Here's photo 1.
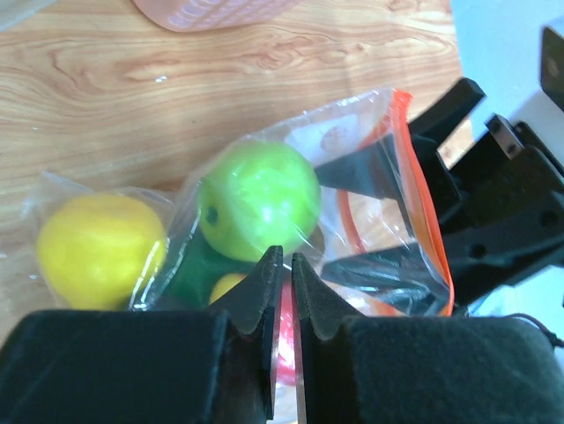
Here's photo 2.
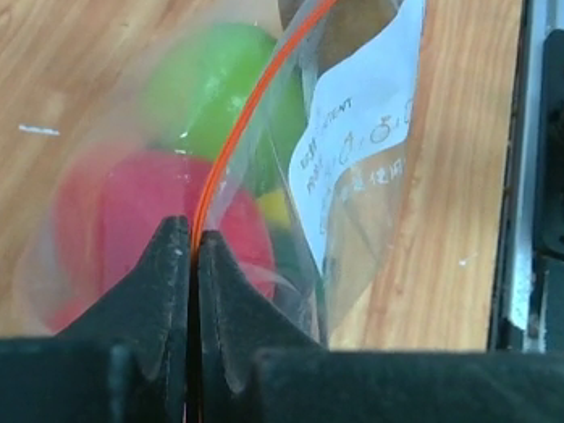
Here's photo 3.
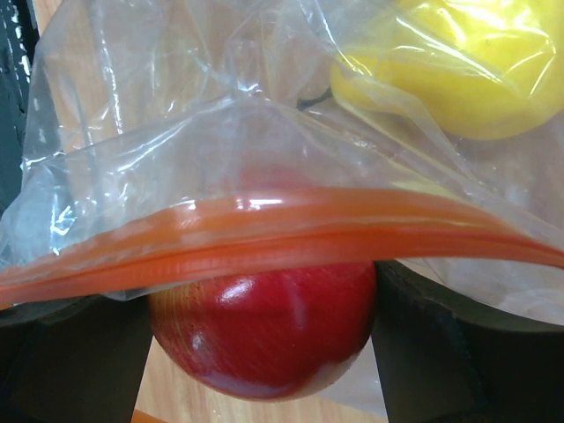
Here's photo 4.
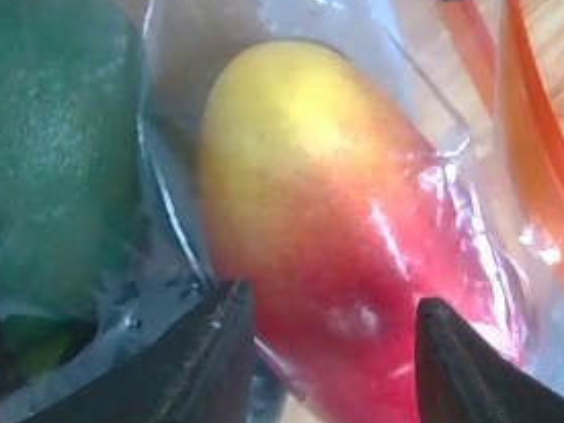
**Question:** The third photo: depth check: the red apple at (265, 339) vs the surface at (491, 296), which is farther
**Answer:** The surface at (491, 296)

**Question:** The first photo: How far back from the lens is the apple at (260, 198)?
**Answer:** 19.1 cm

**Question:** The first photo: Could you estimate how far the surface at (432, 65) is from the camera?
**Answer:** 52.6 cm

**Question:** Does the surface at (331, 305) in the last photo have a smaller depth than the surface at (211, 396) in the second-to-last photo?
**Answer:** Yes

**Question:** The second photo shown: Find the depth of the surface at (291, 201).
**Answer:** 18.7 cm

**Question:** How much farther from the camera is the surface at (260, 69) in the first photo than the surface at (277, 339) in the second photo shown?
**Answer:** 24.8 cm

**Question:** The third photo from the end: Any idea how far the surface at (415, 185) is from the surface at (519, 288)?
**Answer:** 8.6 cm

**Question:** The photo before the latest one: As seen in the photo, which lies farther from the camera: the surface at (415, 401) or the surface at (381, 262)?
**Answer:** The surface at (381, 262)

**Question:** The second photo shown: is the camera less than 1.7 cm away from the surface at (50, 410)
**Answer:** No

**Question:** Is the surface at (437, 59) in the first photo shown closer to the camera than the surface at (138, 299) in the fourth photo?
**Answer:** No

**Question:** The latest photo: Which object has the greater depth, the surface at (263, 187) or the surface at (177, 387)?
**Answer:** The surface at (263, 187)

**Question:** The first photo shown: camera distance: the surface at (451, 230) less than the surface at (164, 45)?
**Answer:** Yes

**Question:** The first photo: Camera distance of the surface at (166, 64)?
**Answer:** 27.7 cm

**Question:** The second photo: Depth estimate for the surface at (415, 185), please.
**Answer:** 42.4 cm

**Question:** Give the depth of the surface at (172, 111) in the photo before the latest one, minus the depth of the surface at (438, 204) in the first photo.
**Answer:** -3.5 cm

